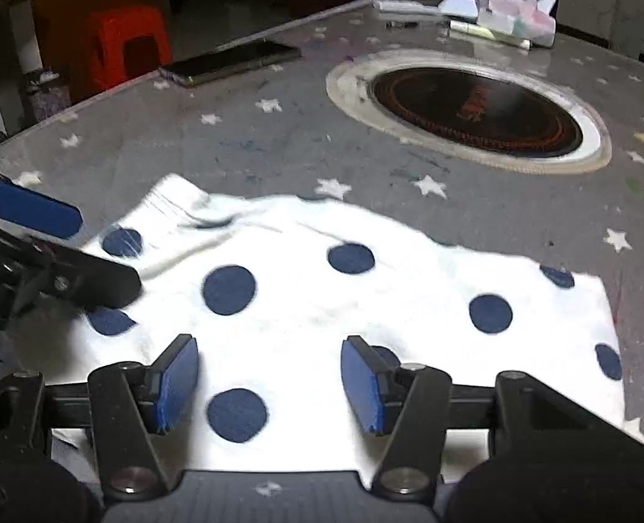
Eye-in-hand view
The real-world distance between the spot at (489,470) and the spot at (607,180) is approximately 14.8 inches.
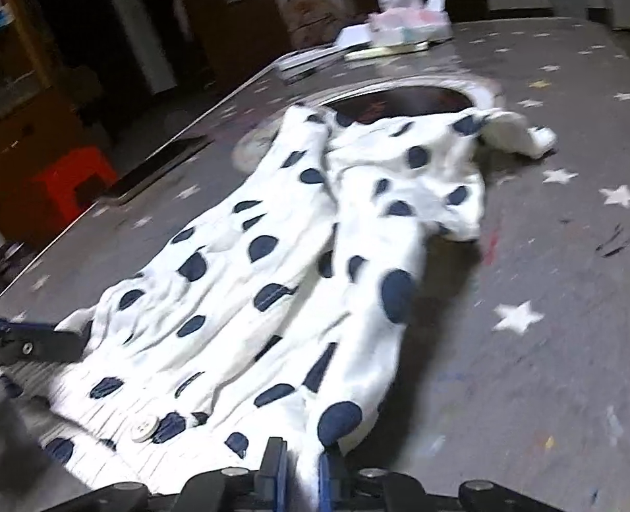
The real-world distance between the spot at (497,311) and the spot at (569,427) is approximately 3.1 inches.
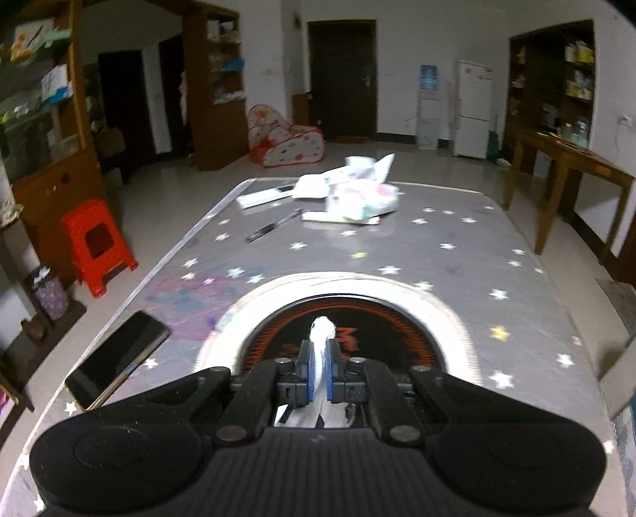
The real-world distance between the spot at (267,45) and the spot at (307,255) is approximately 154.4 inches.
